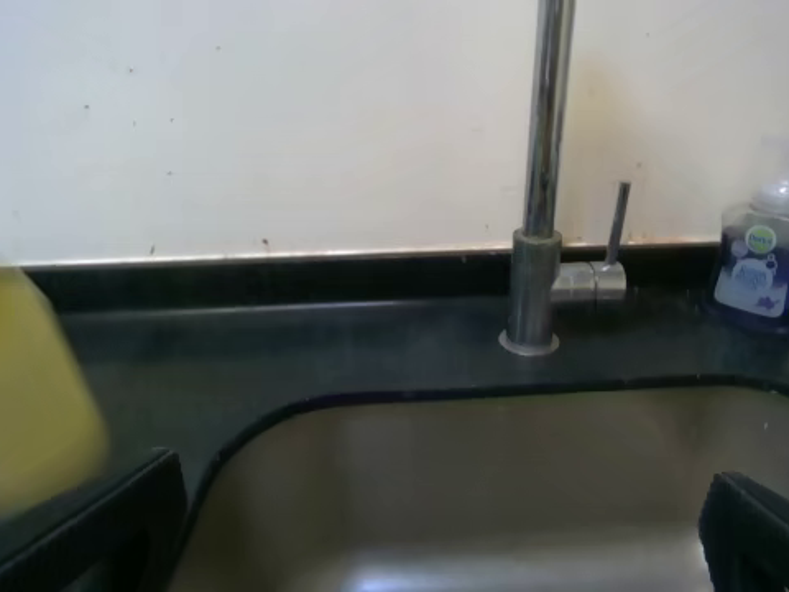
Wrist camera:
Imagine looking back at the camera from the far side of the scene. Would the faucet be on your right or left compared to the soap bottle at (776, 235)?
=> right
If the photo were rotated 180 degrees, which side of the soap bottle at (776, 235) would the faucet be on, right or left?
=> right
